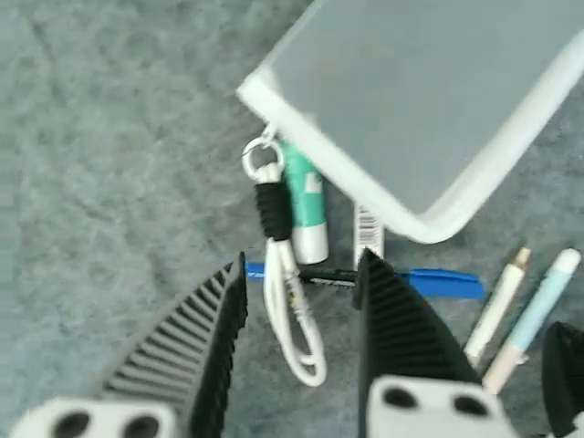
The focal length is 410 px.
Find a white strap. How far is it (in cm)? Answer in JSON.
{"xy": [273, 209], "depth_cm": 21.8}
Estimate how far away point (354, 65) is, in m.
0.224
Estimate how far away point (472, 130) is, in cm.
24.0
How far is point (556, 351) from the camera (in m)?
0.252
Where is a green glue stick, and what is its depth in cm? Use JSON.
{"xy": [305, 209], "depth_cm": 22.5}
